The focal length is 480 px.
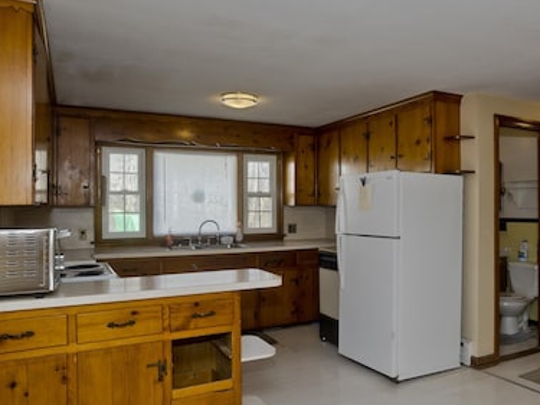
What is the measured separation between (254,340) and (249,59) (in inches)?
72.4

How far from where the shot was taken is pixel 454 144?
3.79m

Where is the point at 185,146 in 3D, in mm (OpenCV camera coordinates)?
(-868, -589, 5189)

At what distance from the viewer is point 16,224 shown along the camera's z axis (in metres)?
4.46

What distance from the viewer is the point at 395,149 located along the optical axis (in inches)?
165

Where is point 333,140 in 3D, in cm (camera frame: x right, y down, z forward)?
(73, -69, 530)

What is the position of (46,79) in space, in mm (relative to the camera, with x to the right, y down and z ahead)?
(-1384, -770, 3228)

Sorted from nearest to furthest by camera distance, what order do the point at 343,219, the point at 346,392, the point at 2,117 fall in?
1. the point at 2,117
2. the point at 346,392
3. the point at 343,219

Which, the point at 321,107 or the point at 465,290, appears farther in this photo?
the point at 321,107

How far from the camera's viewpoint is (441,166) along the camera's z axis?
12.2 ft

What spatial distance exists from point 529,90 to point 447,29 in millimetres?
1559

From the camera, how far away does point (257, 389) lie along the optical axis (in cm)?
339

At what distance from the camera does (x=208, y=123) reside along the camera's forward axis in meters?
5.20

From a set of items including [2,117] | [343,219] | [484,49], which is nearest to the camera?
[2,117]

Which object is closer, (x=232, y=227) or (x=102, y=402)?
(x=102, y=402)

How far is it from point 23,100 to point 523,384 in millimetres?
3573

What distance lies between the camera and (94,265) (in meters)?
3.81

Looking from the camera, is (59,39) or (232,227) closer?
(59,39)

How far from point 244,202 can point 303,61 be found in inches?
105

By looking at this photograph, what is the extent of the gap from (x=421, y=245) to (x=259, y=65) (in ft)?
5.75

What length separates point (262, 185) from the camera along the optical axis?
18.7 feet

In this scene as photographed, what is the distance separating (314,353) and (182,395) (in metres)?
1.91

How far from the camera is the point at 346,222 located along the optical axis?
13.1 ft
